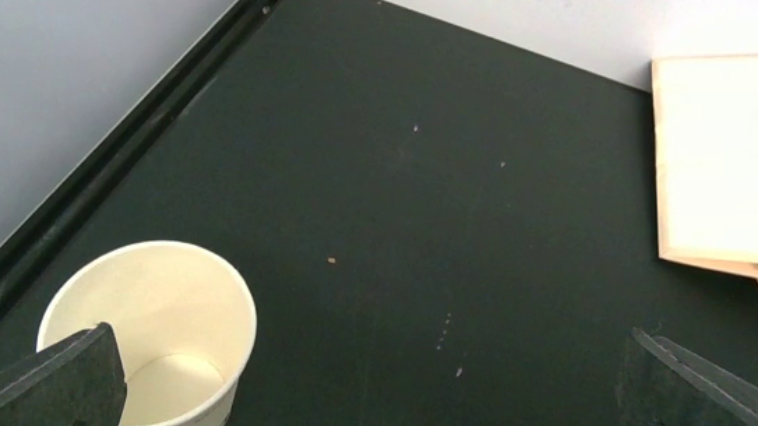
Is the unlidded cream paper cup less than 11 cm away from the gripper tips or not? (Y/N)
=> N
